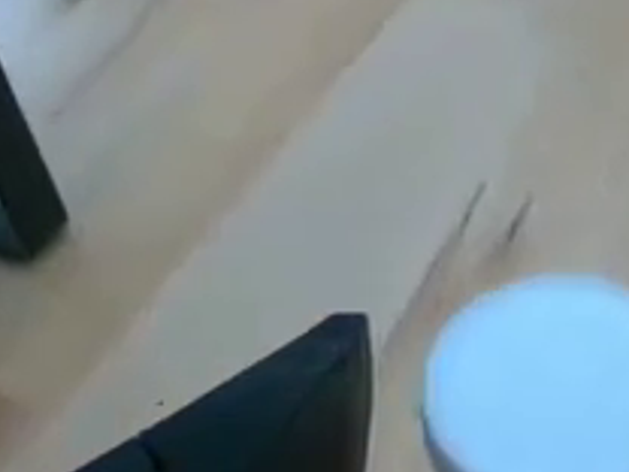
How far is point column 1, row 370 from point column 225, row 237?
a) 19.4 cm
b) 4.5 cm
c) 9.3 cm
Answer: b
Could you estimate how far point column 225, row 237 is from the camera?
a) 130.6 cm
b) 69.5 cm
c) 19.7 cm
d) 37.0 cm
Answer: c
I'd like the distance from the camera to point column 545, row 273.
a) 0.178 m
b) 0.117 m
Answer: a
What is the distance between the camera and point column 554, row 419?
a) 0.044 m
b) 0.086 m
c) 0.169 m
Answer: b
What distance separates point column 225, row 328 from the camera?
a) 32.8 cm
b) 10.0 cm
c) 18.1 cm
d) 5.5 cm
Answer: c
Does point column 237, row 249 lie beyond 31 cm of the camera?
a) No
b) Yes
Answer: a
